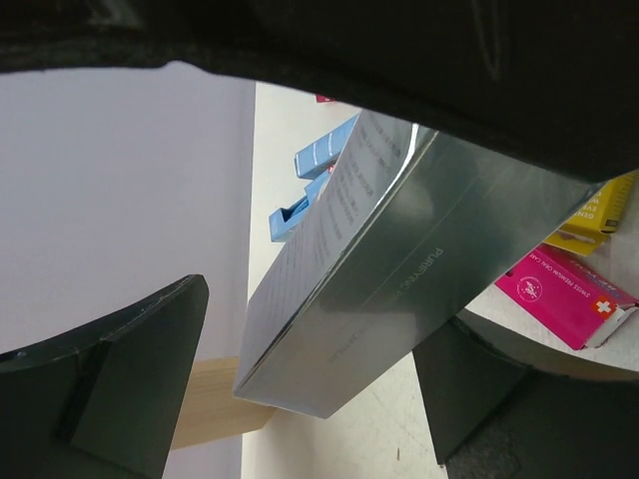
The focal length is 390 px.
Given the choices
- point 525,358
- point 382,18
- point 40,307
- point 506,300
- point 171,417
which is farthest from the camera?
point 40,307

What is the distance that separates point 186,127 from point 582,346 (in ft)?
2.063

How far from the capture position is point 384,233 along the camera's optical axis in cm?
8.7

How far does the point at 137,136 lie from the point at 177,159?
68 mm

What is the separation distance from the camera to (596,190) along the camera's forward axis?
0.080 metres

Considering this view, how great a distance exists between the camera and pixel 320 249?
0.104m

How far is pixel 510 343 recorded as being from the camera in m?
0.086

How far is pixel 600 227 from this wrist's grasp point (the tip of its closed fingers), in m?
0.182

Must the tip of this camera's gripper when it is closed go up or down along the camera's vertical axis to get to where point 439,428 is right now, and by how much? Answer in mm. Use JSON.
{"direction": "down", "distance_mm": 35}

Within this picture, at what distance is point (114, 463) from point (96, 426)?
0.046 ft

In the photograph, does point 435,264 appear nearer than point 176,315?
Yes

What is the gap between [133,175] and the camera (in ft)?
2.005

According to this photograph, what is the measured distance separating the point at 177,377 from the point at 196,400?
1.186ft

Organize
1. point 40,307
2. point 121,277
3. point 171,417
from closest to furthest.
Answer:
point 171,417, point 40,307, point 121,277

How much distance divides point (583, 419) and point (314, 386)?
0.290ft

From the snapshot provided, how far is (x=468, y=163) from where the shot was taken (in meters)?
0.076

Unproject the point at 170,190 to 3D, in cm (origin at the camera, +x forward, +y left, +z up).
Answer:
(64.2, 24.1, 8.8)

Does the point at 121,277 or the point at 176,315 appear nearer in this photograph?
the point at 176,315

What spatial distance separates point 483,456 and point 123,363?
83 millimetres

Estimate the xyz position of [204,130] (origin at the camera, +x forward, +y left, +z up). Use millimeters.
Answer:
(676, 196, 196)

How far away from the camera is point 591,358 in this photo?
0.245m

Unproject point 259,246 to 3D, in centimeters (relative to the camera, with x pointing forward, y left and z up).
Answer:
(64.4, 9.5, -0.5)

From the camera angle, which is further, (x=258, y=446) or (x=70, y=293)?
(x=258, y=446)

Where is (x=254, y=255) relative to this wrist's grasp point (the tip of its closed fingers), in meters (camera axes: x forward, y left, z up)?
(0.507, 0.101, -0.003)

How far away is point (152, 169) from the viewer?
24.71 inches

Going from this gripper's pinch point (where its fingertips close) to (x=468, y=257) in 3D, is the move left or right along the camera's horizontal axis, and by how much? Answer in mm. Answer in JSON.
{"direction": "right", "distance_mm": 40}

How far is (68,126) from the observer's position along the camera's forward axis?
562 mm
